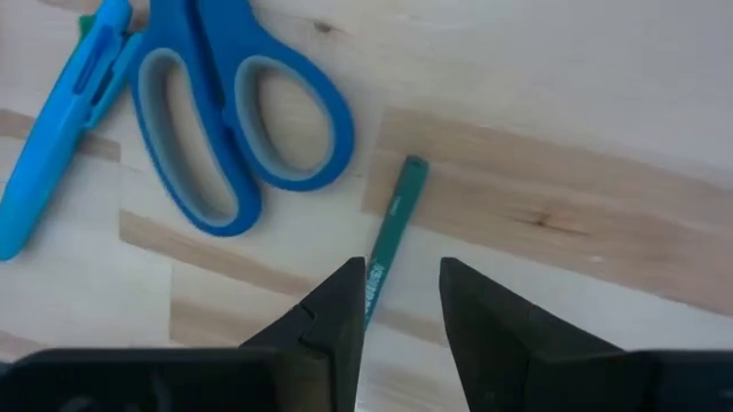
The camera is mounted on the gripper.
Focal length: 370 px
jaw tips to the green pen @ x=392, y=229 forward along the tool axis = 0.9 in
